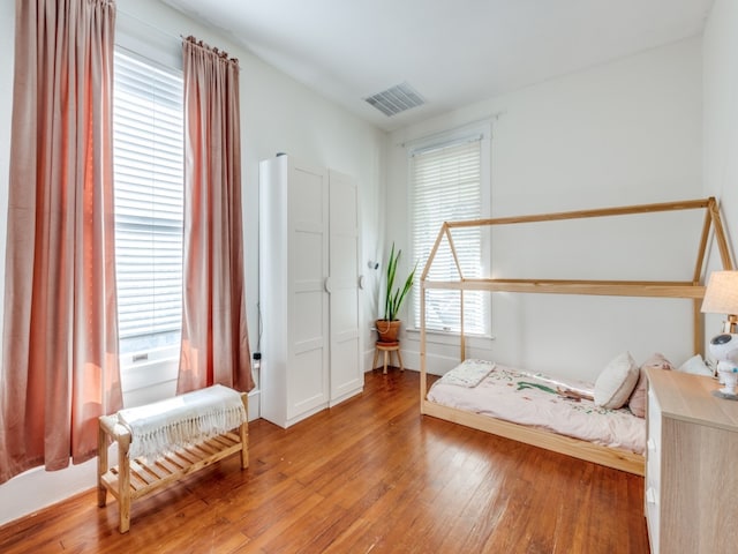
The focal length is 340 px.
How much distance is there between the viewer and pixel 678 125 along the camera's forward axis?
2.72m

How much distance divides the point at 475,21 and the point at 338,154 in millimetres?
1757

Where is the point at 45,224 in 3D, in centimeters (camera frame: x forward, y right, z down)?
(171, -164, -27)

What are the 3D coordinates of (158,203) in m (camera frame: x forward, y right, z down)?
(2.29, -1.42, -0.50)

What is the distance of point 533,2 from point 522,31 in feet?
0.98

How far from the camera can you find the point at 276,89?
3.05 meters

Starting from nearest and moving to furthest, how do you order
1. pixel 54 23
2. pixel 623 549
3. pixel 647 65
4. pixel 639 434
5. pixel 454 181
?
pixel 623 549
pixel 54 23
pixel 639 434
pixel 647 65
pixel 454 181

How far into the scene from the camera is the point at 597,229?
10.0 feet

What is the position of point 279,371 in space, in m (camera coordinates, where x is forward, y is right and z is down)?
(2.74, -0.73, 0.76)

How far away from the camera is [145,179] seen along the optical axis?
2.23 m

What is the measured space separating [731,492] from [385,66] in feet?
11.1

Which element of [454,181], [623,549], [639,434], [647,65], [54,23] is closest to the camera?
[623,549]

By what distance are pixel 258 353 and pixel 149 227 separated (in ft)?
4.15

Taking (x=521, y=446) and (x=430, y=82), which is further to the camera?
(x=430, y=82)

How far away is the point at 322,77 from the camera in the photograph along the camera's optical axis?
3201 millimetres

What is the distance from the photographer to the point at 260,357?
286 cm

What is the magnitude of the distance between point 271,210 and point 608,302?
3054 mm

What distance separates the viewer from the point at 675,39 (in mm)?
2699

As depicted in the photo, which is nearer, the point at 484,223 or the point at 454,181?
the point at 484,223

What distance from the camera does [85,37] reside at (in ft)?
6.09

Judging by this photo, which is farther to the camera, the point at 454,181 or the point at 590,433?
the point at 454,181

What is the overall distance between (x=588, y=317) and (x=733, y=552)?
2.26 m

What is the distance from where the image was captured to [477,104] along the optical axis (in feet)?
12.1
